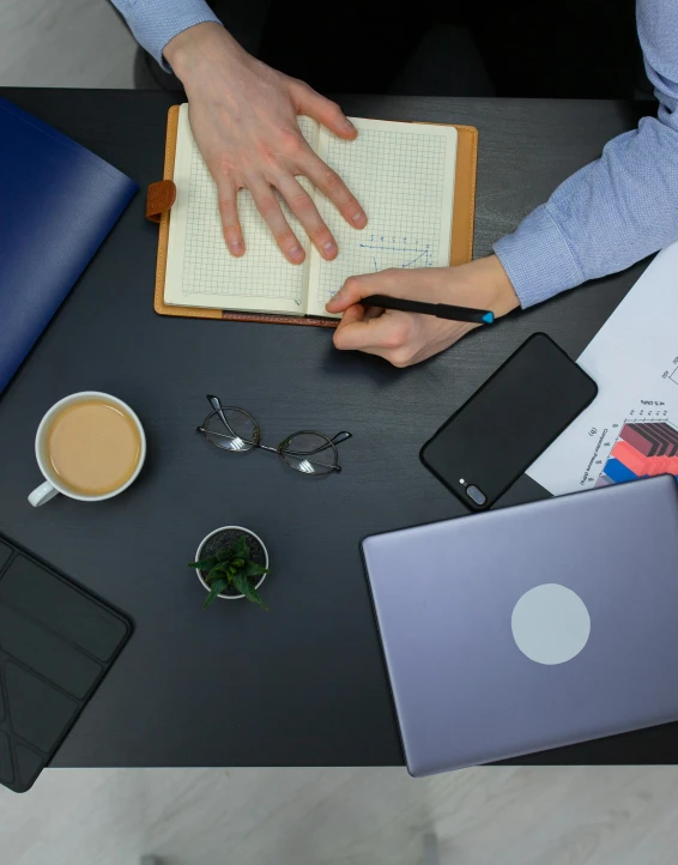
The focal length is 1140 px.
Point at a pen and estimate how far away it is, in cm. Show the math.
Location: (431, 309)
Opposite edges: (362, 300), (494, 319)
Apparent size = sqrt((494 - 362)^2 + (319 - 300)^2) = 133 px
Real size: about 11.5 cm
Distance from the camera = focal length * real size / apparent size = 1140 * 11.5 / 133 = 98.6 cm
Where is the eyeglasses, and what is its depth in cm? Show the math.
Location: (249, 437)
Opposite edges: (204, 421), (338, 459)
Apparent size = sqrt((338 - 204)^2 + (459 - 421)^2) = 139 px
Real size: about 12.8 cm
Distance from the camera = focal length * real size / apparent size = 1140 * 12.8 / 139 = 105.0 cm
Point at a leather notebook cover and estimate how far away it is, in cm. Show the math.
Location: (168, 194)
Opposite edges: (158, 245), (474, 204)
Apparent size = sqrt((474 - 158)^2 + (245 - 204)^2) = 319 px
Real size: about 29.9 cm
Distance from the camera = focal length * real size / apparent size = 1140 * 29.9 / 319 = 106.9 cm
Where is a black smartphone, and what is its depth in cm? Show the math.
Location: (508, 422)
Opposite edges: (446, 485), (569, 358)
Apparent size = sqrt((569 - 446)^2 + (485 - 358)^2) = 177 px
Real size: about 16.3 cm
Distance from the camera = focal length * real size / apparent size = 1140 * 16.3 / 177 = 105.0 cm
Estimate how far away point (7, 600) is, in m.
1.031
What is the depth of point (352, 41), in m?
1.285
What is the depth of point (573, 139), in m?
1.078
